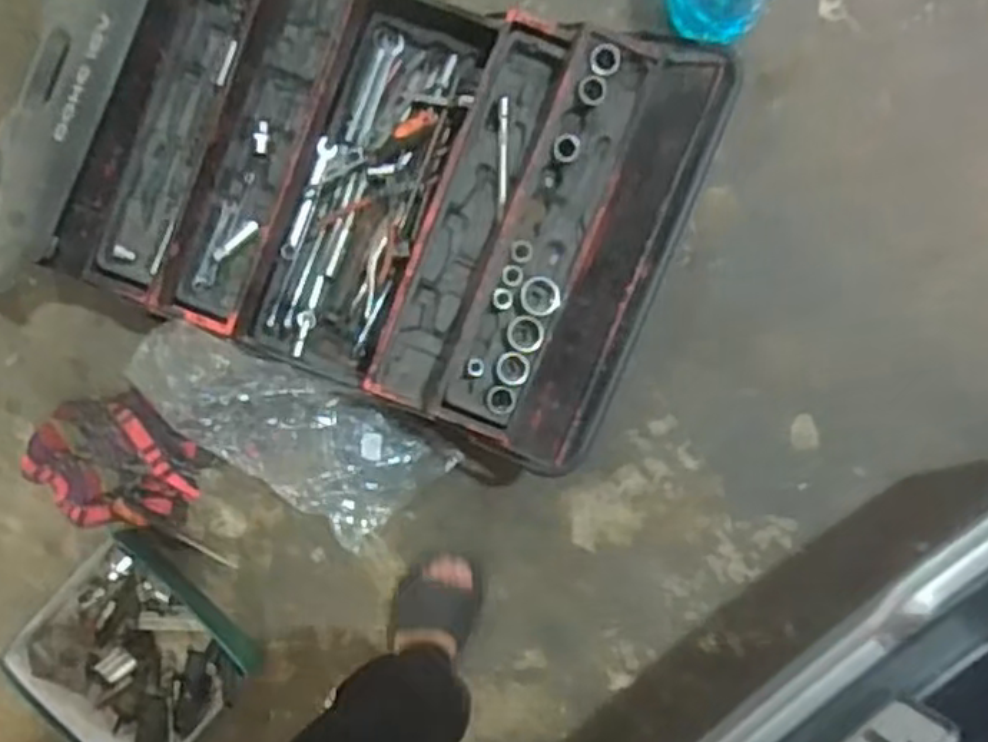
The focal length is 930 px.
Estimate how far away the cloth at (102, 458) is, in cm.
129.4
